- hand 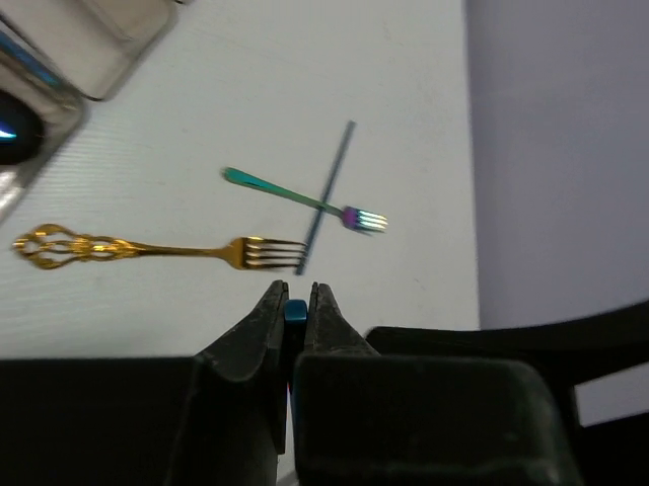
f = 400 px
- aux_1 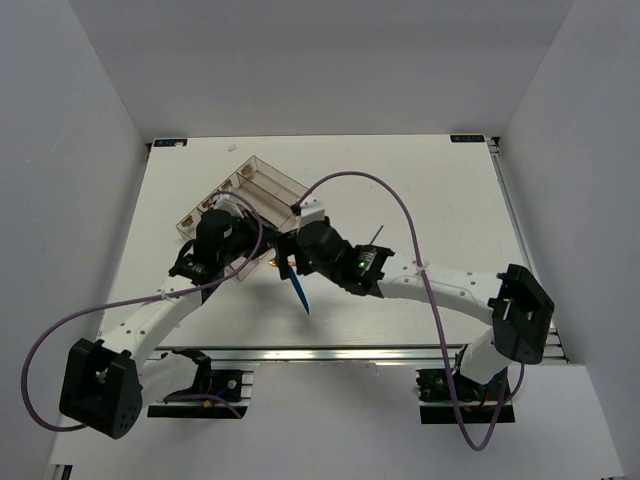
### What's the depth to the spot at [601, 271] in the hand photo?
Roughly 0.661 m.

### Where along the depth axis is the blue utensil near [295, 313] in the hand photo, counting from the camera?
The depth is 0.111 m.

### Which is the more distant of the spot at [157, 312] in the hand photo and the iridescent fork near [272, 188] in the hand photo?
It's the iridescent fork near [272, 188] in the hand photo.

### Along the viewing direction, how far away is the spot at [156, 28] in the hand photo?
Around 0.272 m.

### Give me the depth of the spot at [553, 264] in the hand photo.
Looks like 0.705 m.

